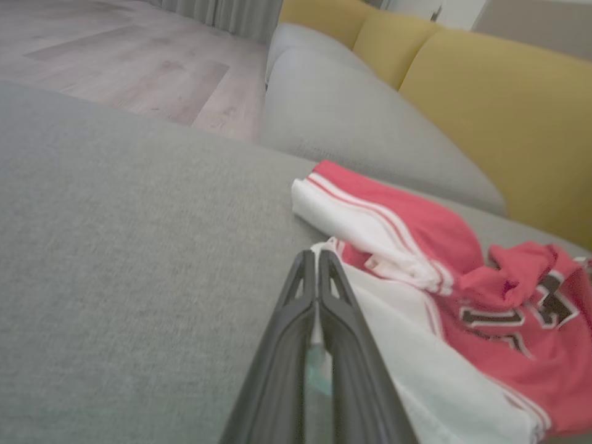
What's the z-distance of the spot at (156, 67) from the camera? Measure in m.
Around 1.635 meters.
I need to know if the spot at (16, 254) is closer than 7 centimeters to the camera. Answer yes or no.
No.
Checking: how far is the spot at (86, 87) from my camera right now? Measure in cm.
Around 121.0 centimeters.
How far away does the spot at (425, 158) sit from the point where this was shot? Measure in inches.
Around 25.0 inches.
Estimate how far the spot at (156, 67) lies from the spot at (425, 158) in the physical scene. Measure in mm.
Around 1570 millimeters.
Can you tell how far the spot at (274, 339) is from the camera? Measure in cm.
Around 6.8 centimeters.
